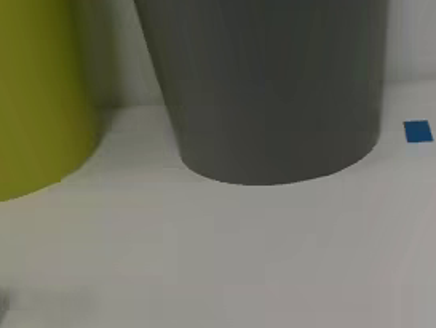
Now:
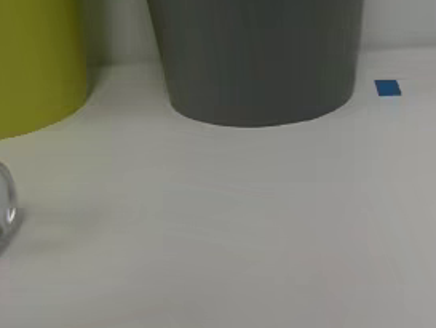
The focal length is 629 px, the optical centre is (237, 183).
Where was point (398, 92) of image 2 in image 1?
[428, 135]
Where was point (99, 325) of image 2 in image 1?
out of view
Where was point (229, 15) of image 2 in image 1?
[232, 68]
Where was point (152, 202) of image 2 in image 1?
[148, 285]
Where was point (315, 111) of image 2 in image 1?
[335, 164]
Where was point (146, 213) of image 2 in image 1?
[139, 300]
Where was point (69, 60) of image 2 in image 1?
[70, 113]
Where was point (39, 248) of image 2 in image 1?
out of view
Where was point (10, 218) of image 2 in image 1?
out of view
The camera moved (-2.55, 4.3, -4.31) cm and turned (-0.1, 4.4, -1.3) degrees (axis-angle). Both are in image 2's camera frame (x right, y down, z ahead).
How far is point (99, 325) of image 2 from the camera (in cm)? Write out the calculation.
In image 1: out of view, so can't triangulate
Estimated depth ≈ 29.5 cm
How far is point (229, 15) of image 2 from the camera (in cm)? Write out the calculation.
In image 1: (232, 68)
Lens distortion: small
With the camera's turn undone = (232, 68) rotated by (0.1, -4.4, 1.3) degrees = (186, 66)
Disparity in y = 66 − 15 = 51 px
Pixels from centre = 66 − 183 = -117 px
Depth = (focal length × move down − pixels from centre × move ahead) ÷ disparity = (629 × 4.3 − (-117) × (-4.31)) ÷ 51 = (2704.7 − 504.27) ÷ 51 = 2200.43 ÷ 51 = 43.1 cm
